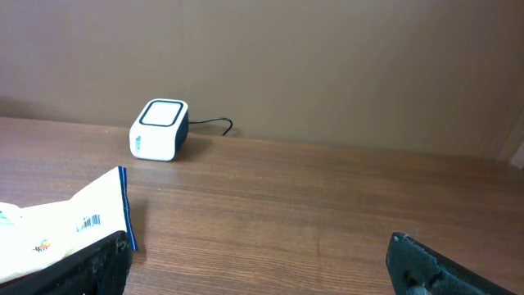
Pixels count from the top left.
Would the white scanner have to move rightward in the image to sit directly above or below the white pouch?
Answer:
no
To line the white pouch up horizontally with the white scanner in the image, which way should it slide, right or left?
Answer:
right
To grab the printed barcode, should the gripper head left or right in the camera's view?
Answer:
left
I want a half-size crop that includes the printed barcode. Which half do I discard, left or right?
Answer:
right
